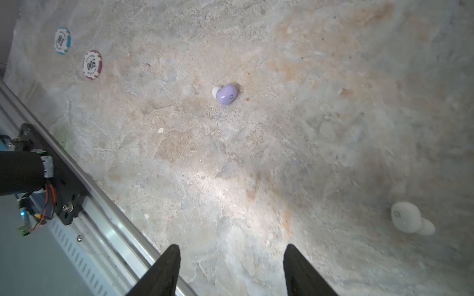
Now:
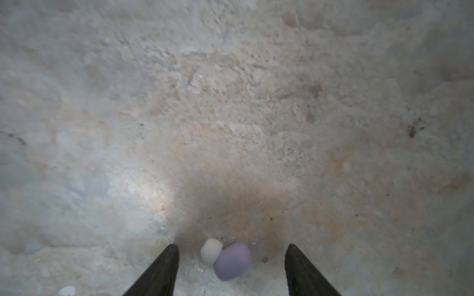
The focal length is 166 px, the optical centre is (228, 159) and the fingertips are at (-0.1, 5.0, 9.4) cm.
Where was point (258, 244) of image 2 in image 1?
[243, 90]
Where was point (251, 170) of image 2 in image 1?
[235, 49]
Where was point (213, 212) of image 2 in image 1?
[219, 76]
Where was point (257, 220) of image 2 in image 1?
[241, 76]
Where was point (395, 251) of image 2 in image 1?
[339, 77]
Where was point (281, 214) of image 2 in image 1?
[253, 69]
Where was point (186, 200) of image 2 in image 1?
[206, 73]
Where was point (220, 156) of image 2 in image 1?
[220, 47]
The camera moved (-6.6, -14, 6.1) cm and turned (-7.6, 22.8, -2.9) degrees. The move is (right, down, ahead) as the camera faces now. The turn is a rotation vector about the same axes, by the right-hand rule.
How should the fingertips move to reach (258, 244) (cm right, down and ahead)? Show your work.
In image 1: (243, 90)
Lens distortion: small, but non-square pixels can throw off triangulation
Depth by eye: about 9.9 cm
Right of the camera: about 1.8 cm
Down from the camera: about 4.7 cm
Offset = (right, down, depth) - fingertips = (1.8, 4.7, 9.9) - (-0.1, 5.0, 9.4) = (1.9, -0.3, 0.5) cm
Is that point where the fingertips would close? maybe
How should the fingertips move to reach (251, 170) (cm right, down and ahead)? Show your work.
In image 1: (235, 49)
Lens distortion: small, but non-square pixels can throw off triangulation
Depth by eye: about 9.3 cm
Right of the camera = (x - centre x) * depth / focal length = (251 - 228) * 9.3 / 166 = 1.3 cm
Down from the camera = (y - centre y) * depth / focal length = (170 - 159) * 9.3 / 166 = 0.6 cm
Offset = (right, down, depth) - fingertips = (1.3, 0.6, 9.3) - (-0.1, 5.0, 9.4) = (1.4, -4.4, -0.1) cm
Is that point where the fingertips would close? no
